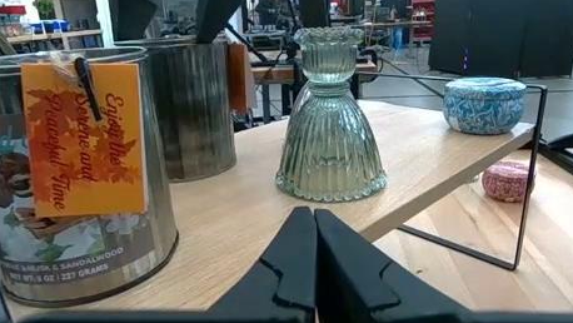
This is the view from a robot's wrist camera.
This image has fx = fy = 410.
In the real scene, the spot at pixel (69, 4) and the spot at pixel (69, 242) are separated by 4.328 m, point to point.
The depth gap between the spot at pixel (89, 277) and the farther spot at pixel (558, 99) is 4.726 m.
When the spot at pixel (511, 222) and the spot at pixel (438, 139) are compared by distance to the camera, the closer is the spot at pixel (438, 139).
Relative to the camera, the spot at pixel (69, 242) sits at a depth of 0.145 m.
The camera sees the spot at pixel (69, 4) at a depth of 3.714 m.
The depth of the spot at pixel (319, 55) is 0.224 m.
